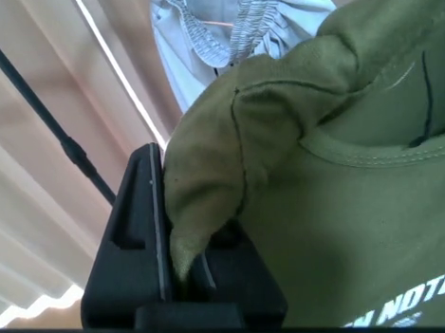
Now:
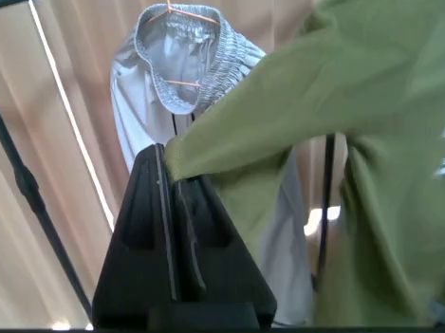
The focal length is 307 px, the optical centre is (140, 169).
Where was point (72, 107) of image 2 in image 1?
[118, 59]
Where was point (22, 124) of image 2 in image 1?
[73, 84]
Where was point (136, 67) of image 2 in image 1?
[171, 11]
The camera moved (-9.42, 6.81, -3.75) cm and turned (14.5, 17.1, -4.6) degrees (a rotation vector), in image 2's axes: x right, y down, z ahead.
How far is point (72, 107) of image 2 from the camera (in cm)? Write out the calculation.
Same point in image 1: (118, 59)
Lens distortion: small
Without the rotation = (118, 59) rotated by (-14.5, -17.1, 4.6) degrees = (31, 132)
Disparity in x = 31 - 72 = -41 px
Pixels from centre = 31 - 140 = -109 px
Depth = (focal length * move right - pixels from centre * move ahead) / disparity = (307 * (-9.42) - (-109) * (-3.75)) / (-41) = (-2891.94 - 408.75) / (-41) = -3300.69 / (-41) = 80.5 cm
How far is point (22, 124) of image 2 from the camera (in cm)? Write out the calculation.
Same point in image 1: (73, 84)
Lens distortion: small
Without the rotation = (73, 84) rotated by (-14.5, -17.1, 4.6) degrees = (-23, 150)
Disparity in x = -23 - 22 = -45 px
Pixels from centre = -23 - 140 = -163 px
Depth = (focal length * move right - pixels from centre * move ahead) / disparity = (307 * (-9.42) - (-163) * (-3.75)) / (-45) = (-2891.94 - 611.25) / (-45) = -3503.19 / (-45) = 77.8 cm
